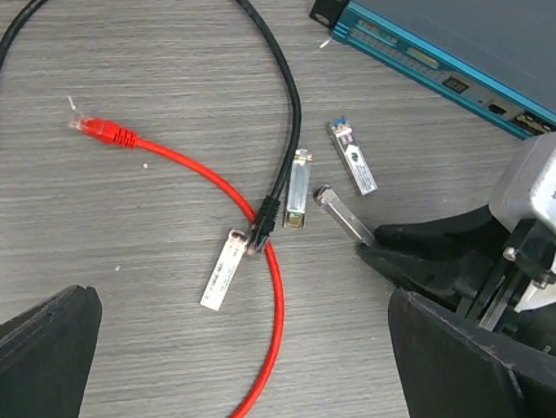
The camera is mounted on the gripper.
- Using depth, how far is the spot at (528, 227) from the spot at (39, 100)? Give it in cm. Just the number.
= 30.7
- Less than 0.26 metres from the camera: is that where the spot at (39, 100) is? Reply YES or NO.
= NO
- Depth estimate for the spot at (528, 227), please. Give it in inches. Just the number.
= 8.1
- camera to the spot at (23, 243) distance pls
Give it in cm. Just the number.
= 32.5
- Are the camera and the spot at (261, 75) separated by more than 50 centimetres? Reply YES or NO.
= NO
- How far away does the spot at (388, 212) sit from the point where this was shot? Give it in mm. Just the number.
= 371
